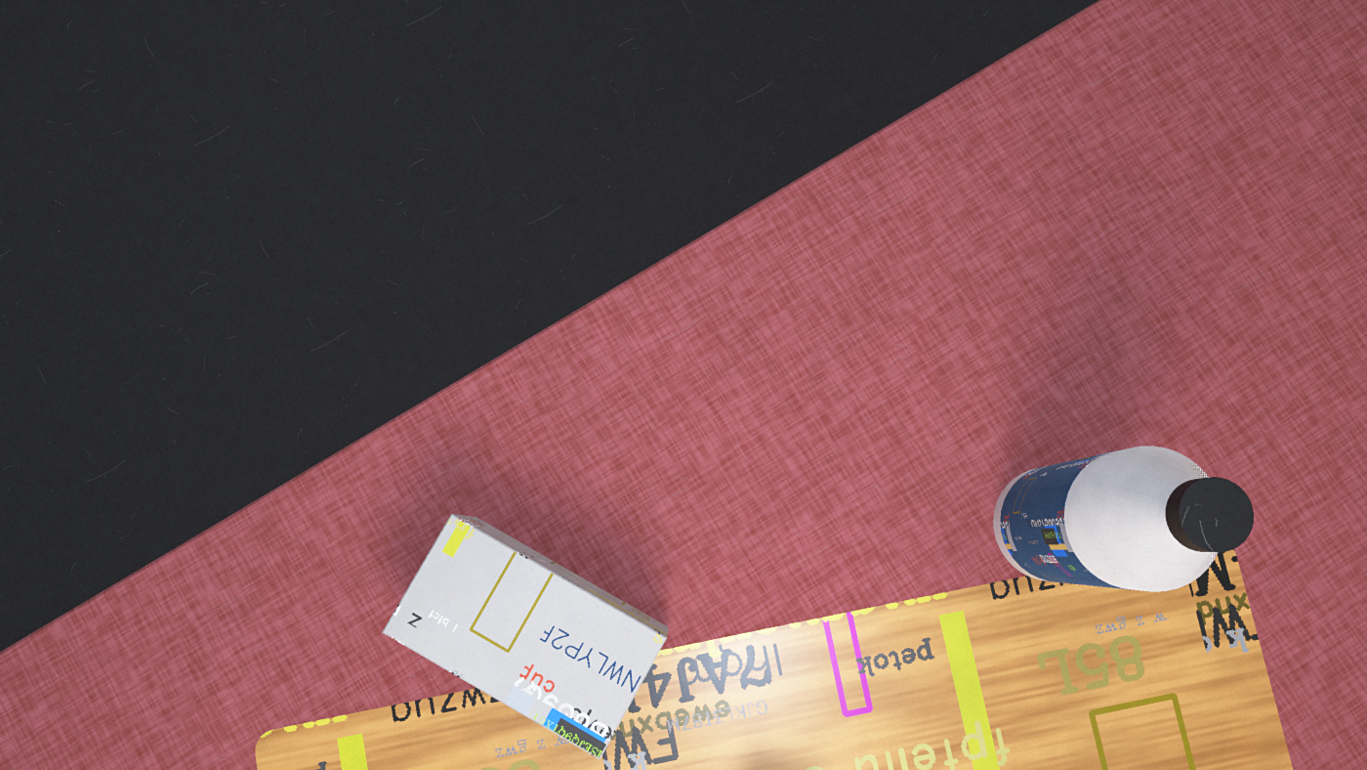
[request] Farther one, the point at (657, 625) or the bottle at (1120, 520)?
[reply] In this photo, of the point at (657, 625) and the bottle at (1120, 520), the more distant one is the point at (657, 625).
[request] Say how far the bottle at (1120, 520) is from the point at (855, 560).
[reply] Taking depth into account, the bottle at (1120, 520) and the point at (855, 560) are 19.0 cm apart.
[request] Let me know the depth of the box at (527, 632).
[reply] From the lens, the box at (527, 632) is about 57.6 cm away.
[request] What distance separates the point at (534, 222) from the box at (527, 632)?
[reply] The segment joining the point at (534, 222) and the box at (527, 632) has a length of 115.3 cm.
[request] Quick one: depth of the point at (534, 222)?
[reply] The range from the camera to the point at (534, 222) is 166.1 cm.
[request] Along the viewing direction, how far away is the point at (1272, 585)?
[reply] The depth of the point at (1272, 585) is 65.3 cm.
